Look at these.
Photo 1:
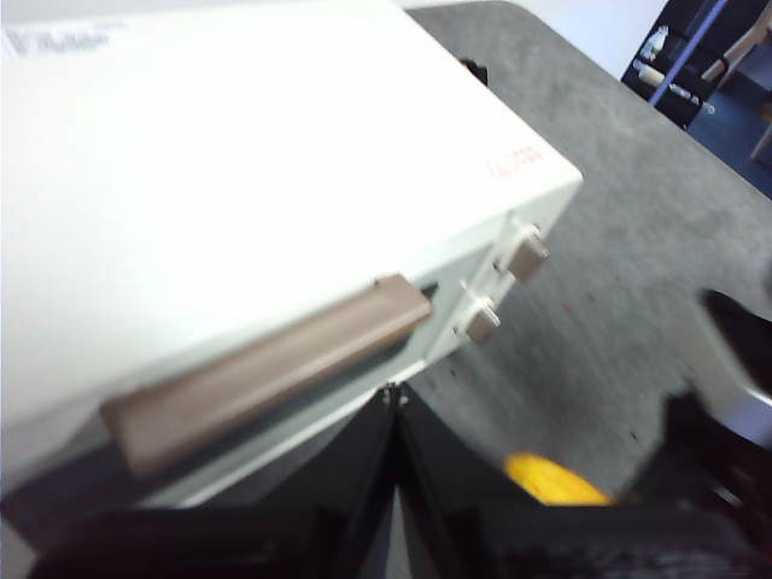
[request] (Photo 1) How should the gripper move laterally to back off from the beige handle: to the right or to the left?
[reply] Right.
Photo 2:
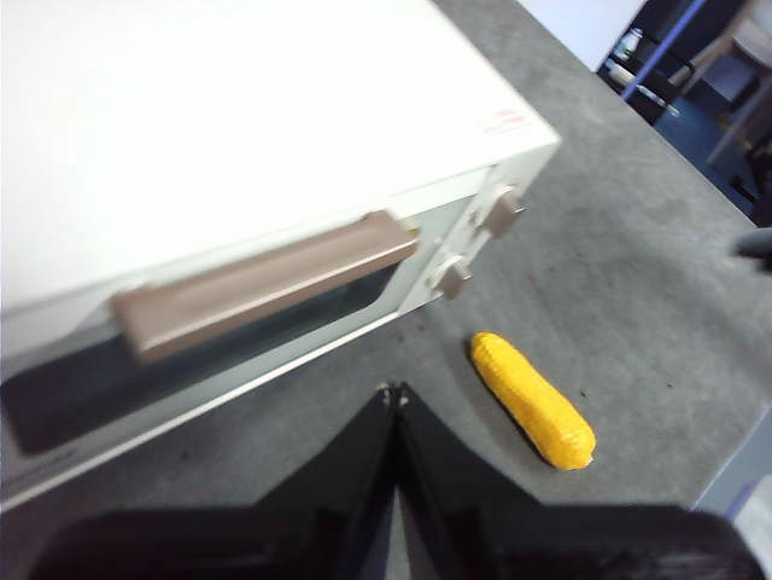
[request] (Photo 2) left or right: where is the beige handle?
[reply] Left.
